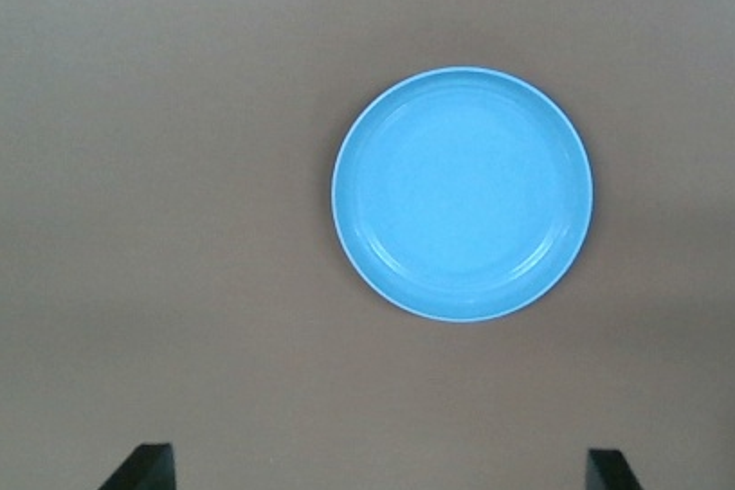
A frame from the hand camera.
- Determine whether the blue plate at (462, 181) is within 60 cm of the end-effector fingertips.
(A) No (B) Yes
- (B)
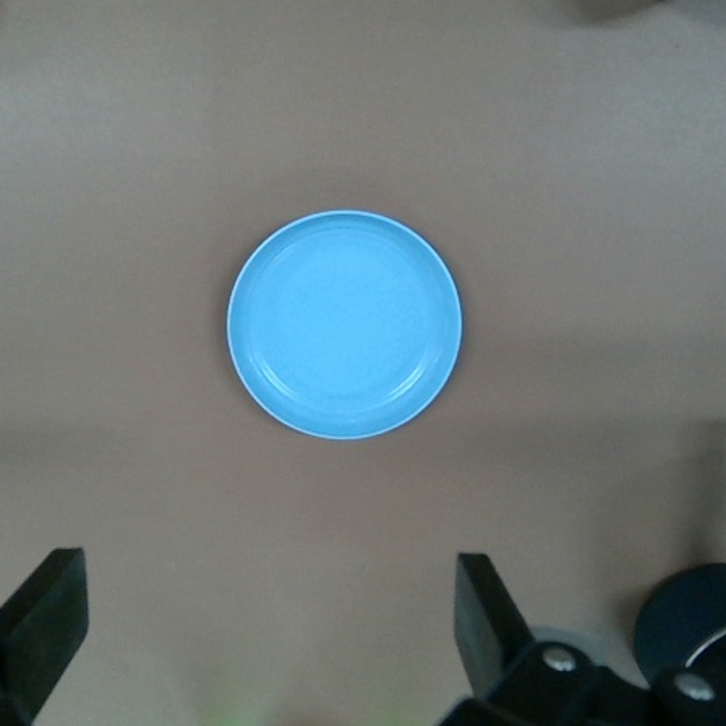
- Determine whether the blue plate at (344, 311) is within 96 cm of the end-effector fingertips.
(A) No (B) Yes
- (B)
